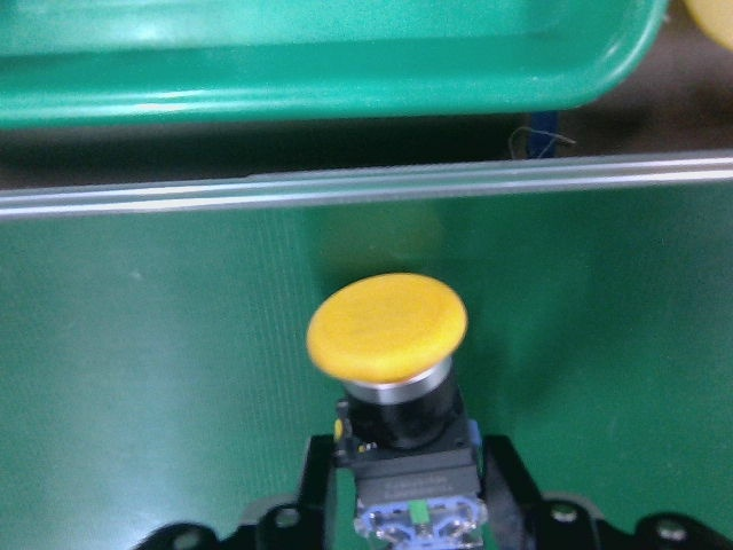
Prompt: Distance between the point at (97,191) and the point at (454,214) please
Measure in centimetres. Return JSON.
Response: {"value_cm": 9.6}

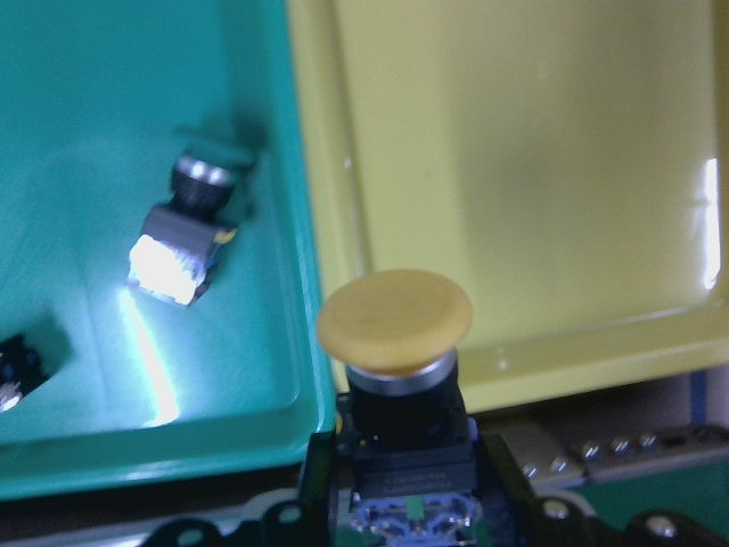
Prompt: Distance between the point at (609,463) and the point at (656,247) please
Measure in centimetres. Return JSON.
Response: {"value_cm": 13.0}

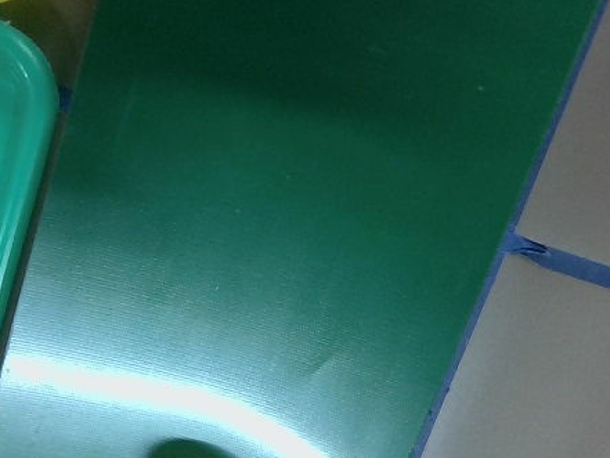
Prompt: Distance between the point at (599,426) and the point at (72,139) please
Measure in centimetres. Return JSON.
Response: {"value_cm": 28.1}

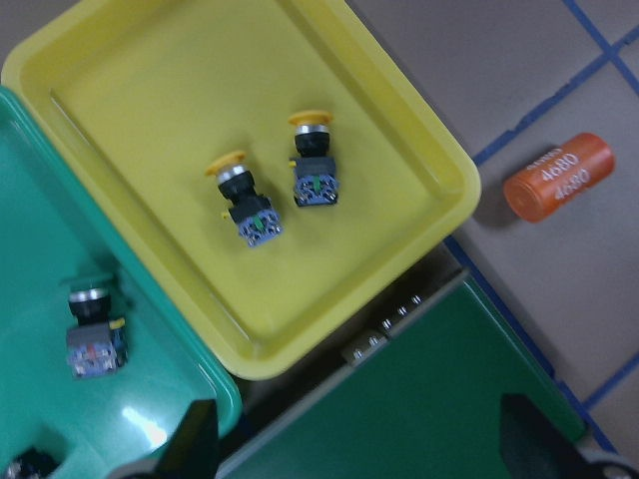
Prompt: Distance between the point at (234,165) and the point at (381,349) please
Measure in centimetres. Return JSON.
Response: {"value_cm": 18.1}

